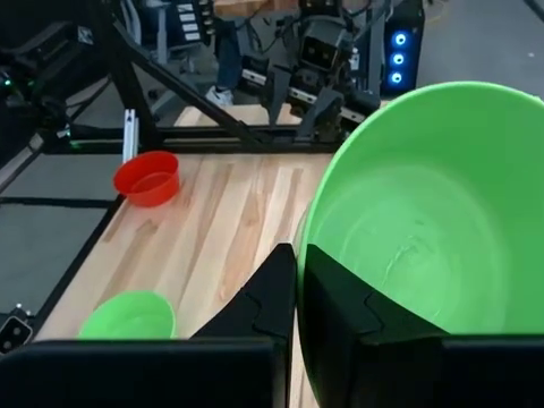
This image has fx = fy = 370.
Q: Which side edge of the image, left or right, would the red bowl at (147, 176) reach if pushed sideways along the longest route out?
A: Right.
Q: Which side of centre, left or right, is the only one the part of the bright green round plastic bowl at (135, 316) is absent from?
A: Right.
